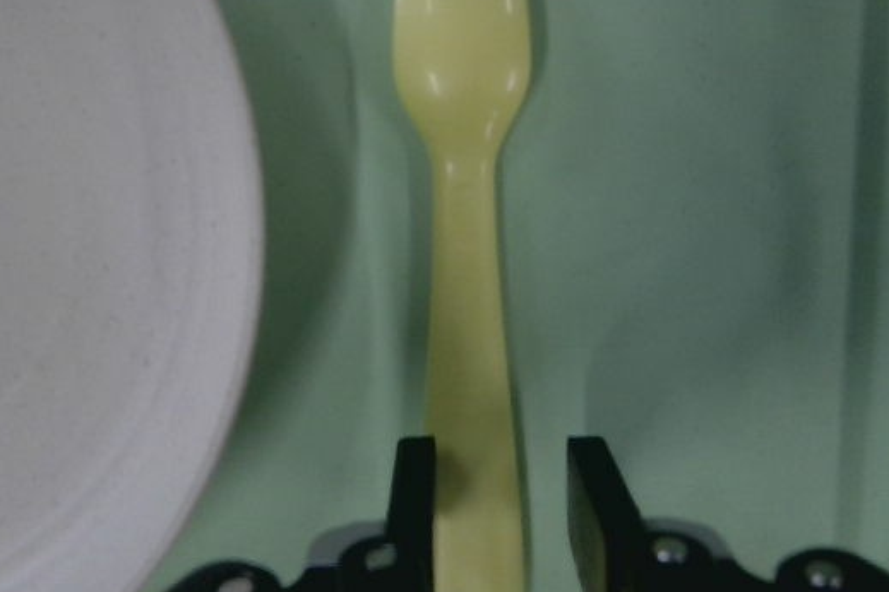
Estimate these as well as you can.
### In this picture, the plate near (79, 224) is left of the gripper or right?
left

### What is the Euclidean distance from the gripper fingertips to the fork near (459, 19), in m? Digits only.
0.09

### Depth estimate for the plate near (79, 224), please. Measure in m. Digits only.
0.16

